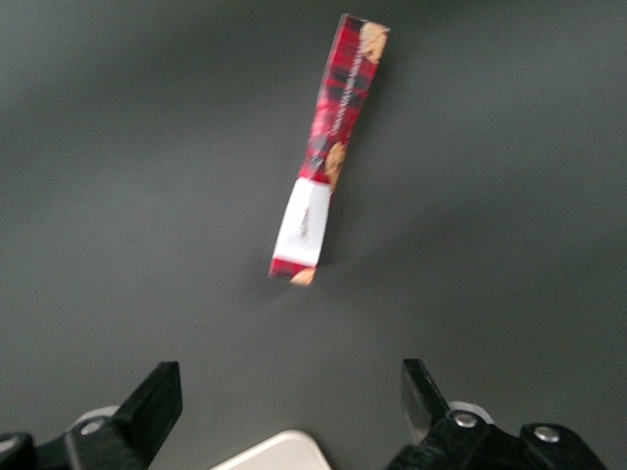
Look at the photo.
Need to align with the tray seen at column 274, row 451: what's my horizontal and vertical correction?
Options: left 0.038 m, then up 0.260 m | left 0.038 m, then down 0.260 m | right 0.038 m, then up 0.260 m | right 0.038 m, then down 0.260 m
left 0.038 m, then down 0.260 m
Need to align with the red cookie box seen at column 331, row 150: what's my horizontal and vertical correction?
Options: right 0.029 m, then up 0.105 m | left 0.029 m, then down 0.105 m | right 0.029 m, then down 0.105 m | left 0.029 m, then up 0.105 m
right 0.029 m, then up 0.105 m
Determine if the end effector, advanced 0.2 m along its pointing direction, would still be short of the tray seen at column 274, row 451.
Options: Yes | No
Yes
Tell me the along-axis distance from the gripper's tips to the red cookie box seen at column 331, row 150.
Options: 0.243 m | 0.480 m
0.243 m
